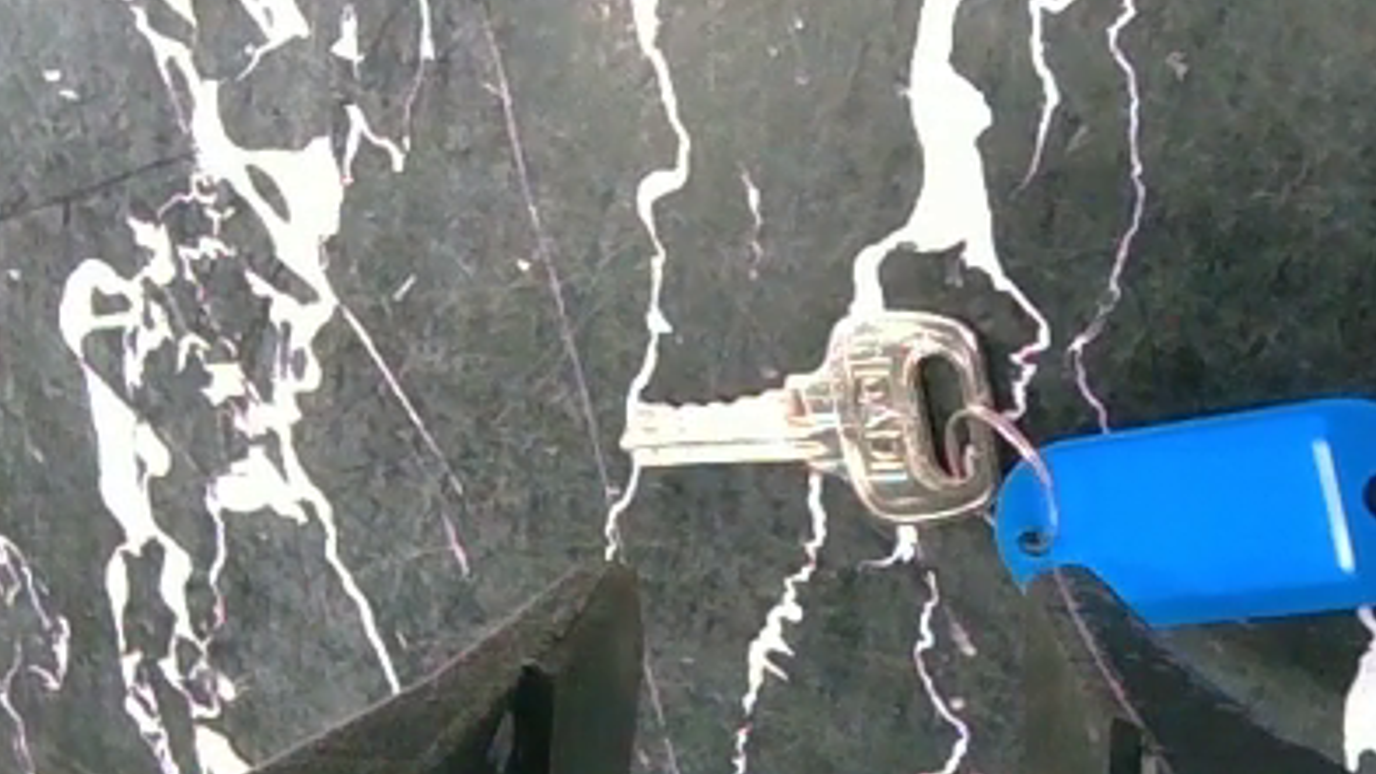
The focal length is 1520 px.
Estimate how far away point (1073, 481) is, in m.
0.162
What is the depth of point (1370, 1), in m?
0.137
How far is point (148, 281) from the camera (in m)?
0.228
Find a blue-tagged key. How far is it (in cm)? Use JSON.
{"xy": [1255, 513], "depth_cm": 15.3}
